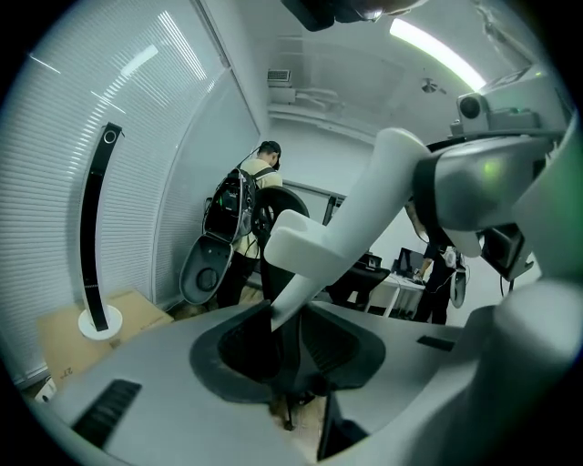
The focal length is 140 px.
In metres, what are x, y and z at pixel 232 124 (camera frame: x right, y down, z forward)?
(-0.621, -1.222, 1.223)

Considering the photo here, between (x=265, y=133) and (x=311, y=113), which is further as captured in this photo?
(x=265, y=133)

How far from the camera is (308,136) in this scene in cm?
208.7

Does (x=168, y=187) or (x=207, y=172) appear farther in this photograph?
(x=207, y=172)

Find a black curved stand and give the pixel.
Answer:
(91, 227)

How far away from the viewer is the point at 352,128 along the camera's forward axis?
1.76 m

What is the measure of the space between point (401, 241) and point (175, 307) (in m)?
3.28

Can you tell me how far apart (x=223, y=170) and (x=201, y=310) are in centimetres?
153.8

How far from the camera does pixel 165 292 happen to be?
3.115ft

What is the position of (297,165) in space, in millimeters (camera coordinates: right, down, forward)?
(143, -1137, 2122)

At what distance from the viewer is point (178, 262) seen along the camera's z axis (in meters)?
1.08

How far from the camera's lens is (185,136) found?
766 millimetres

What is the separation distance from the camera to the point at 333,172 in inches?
82.14

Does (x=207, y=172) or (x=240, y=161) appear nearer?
(x=207, y=172)

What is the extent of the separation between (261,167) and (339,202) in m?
1.73

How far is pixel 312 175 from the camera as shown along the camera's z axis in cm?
211.4

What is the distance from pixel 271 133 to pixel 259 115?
0.52m

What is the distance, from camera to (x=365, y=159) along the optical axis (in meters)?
2.02
